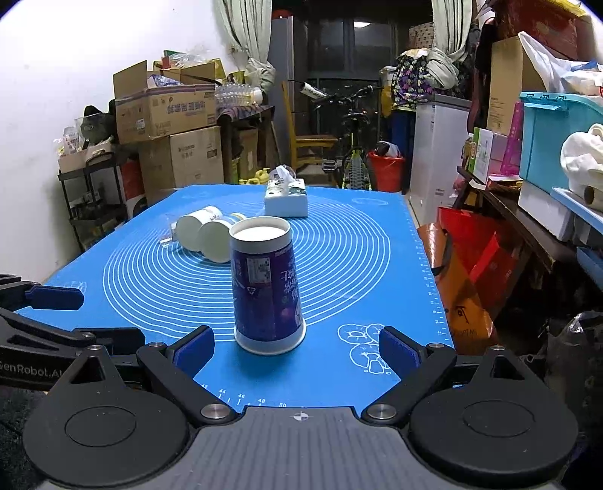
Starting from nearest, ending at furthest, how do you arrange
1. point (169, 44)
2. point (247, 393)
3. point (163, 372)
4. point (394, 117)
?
point (163, 372)
point (247, 393)
point (169, 44)
point (394, 117)

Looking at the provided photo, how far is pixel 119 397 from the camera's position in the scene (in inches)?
2.07

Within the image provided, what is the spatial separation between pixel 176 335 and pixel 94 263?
303 mm

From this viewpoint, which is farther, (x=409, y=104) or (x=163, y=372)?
(x=409, y=104)

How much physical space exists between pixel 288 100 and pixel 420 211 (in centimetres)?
126.9

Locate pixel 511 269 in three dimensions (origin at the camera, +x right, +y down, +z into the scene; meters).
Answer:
(0.637, 0.015, 0.681)

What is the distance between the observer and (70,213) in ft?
3.568

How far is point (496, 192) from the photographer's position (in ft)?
2.584

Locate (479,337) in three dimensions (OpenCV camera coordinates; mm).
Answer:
(471, 192, 618)

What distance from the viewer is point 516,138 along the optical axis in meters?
0.636

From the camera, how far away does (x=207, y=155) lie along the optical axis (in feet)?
4.295

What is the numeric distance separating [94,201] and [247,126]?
1.088m

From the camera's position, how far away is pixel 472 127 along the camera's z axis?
104.5 cm

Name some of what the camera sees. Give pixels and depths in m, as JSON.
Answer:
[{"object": "blue mat", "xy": [358, 260], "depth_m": 0.435}]

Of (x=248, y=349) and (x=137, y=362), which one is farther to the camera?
(x=248, y=349)

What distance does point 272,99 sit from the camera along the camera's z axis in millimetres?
1954

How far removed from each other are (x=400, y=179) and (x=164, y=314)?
7.267 feet

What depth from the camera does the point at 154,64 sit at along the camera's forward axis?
4.578ft
